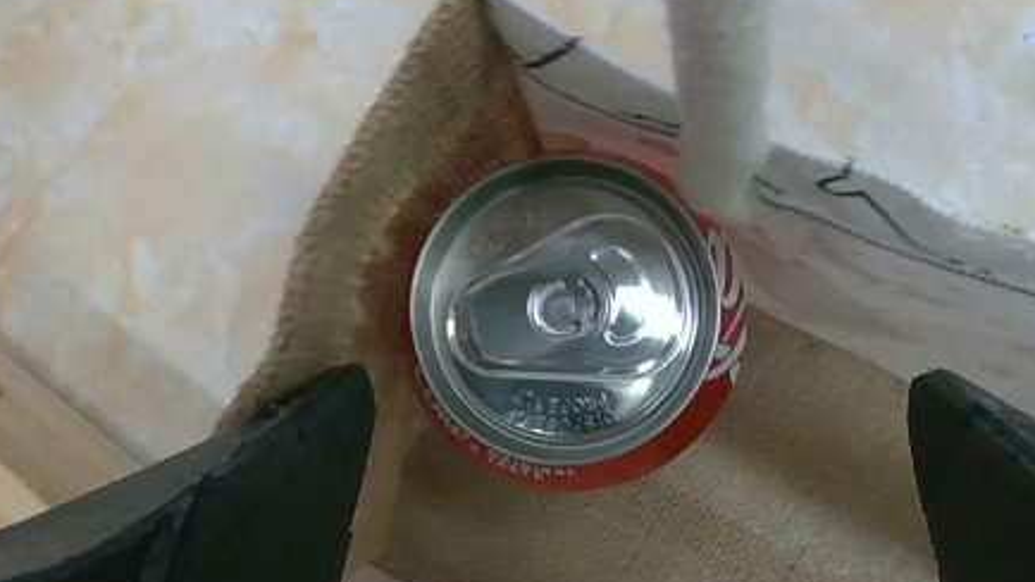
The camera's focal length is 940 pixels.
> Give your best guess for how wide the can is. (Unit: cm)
5.7
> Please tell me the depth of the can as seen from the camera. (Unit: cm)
15.6
